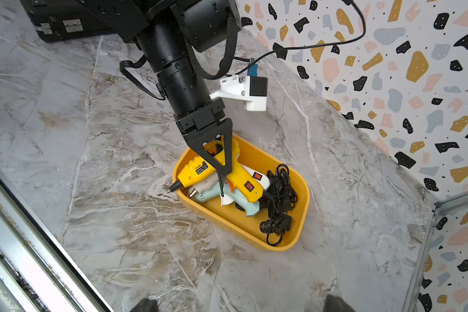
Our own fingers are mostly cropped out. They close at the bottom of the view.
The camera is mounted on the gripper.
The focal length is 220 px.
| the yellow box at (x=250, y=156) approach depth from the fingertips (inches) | 14 |
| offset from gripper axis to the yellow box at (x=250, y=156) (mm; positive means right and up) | 12, -61 |
